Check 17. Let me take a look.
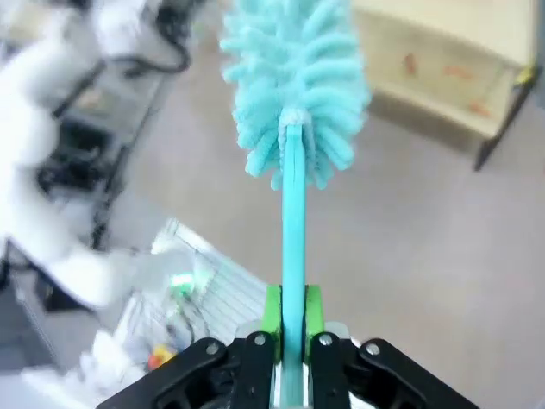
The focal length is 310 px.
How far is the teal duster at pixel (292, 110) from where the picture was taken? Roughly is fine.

~133 mm

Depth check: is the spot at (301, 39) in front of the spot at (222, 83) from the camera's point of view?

Yep

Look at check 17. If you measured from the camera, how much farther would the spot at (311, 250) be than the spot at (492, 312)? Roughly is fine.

~197 mm

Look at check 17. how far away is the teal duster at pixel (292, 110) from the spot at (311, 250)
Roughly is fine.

~517 mm

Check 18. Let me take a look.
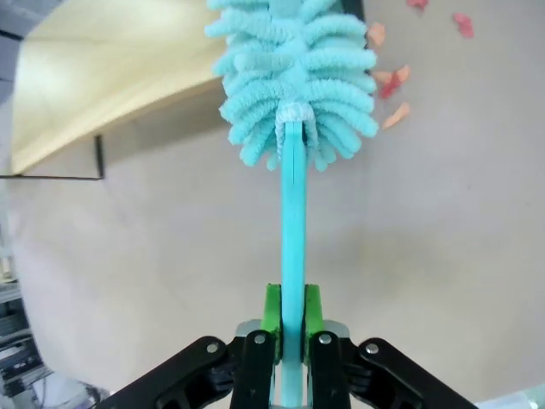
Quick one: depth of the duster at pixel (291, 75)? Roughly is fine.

~130 mm

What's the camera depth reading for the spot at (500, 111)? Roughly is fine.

~265 mm

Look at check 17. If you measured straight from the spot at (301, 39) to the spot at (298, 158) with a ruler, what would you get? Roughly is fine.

~59 mm

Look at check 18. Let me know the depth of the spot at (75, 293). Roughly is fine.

~549 mm

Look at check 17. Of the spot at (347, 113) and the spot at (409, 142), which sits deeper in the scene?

The spot at (409, 142)

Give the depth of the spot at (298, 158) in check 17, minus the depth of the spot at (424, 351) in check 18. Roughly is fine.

-179 mm

